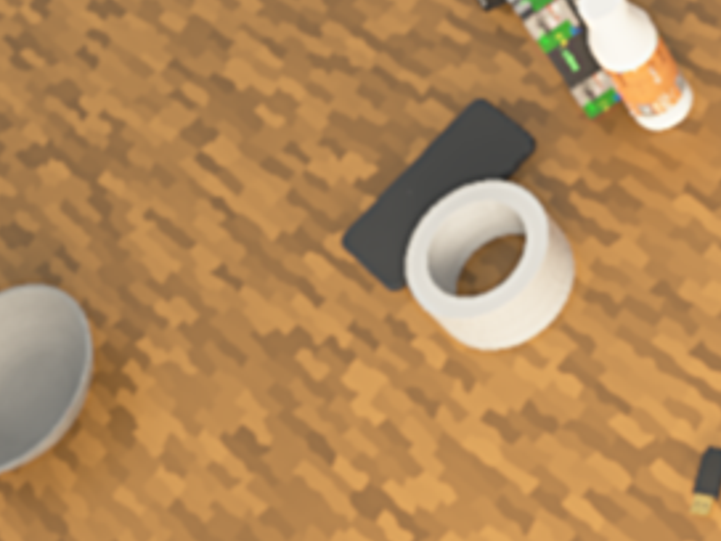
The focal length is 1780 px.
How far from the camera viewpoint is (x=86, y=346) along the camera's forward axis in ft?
4.531

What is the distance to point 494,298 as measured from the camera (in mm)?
1190

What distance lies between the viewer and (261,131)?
1.432 metres

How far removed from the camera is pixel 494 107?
4.331 feet

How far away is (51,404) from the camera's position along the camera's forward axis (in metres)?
1.394

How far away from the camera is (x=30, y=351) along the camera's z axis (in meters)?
1.429

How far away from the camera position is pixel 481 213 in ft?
4.093

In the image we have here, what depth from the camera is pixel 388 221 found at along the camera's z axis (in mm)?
1317
